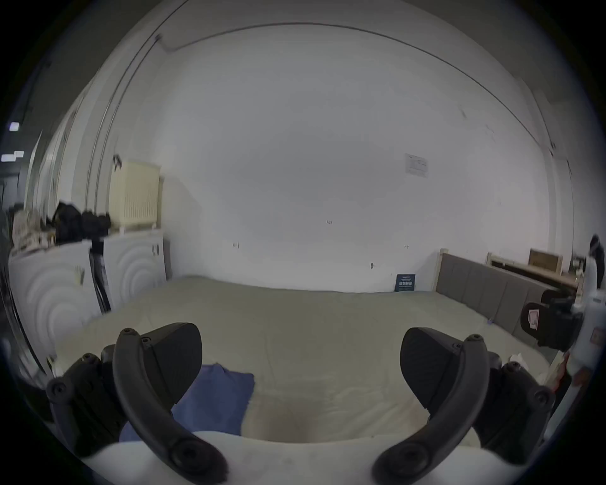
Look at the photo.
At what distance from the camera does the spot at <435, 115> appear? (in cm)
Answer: Roughly 105.8 cm.
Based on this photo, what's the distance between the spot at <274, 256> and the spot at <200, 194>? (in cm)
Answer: Just about 73.6 cm.
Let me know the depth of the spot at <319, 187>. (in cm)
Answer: I'd say 116.3 cm.
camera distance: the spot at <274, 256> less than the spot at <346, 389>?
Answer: no
